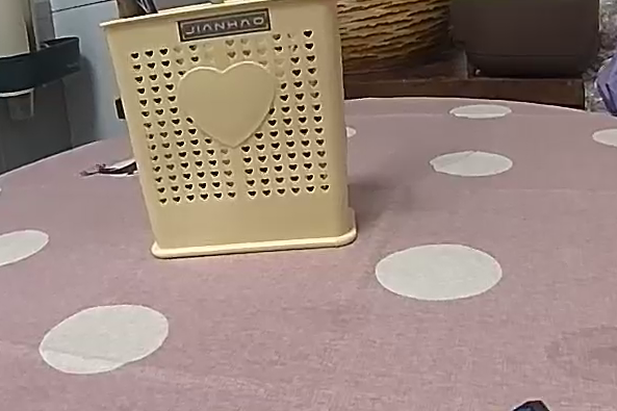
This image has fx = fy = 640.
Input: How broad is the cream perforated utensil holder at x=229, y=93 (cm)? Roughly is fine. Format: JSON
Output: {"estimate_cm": 13}
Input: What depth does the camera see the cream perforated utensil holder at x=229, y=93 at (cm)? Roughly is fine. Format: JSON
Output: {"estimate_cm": 37}
